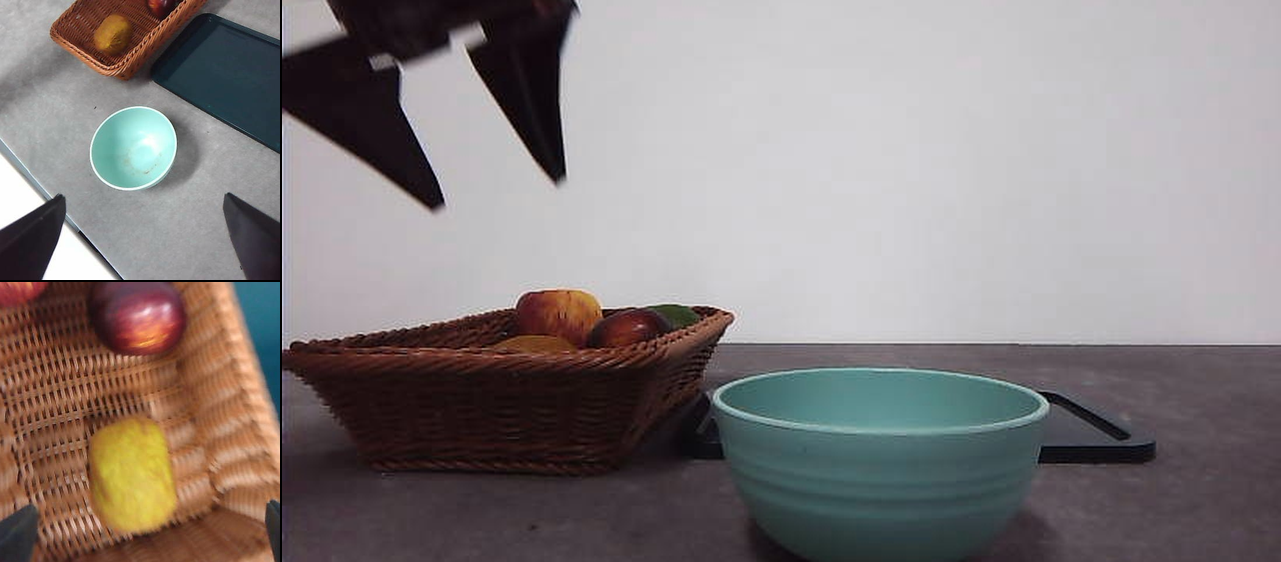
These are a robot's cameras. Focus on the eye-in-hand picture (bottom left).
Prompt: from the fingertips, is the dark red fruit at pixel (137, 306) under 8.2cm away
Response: No.

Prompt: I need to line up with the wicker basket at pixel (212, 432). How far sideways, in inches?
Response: Probably 1.6in to the right.

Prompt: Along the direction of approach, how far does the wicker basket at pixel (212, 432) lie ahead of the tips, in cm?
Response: 13.6cm forward.

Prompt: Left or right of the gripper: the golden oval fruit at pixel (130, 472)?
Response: Left!

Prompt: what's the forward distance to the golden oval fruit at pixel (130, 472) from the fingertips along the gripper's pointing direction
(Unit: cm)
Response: 8.2cm forward.

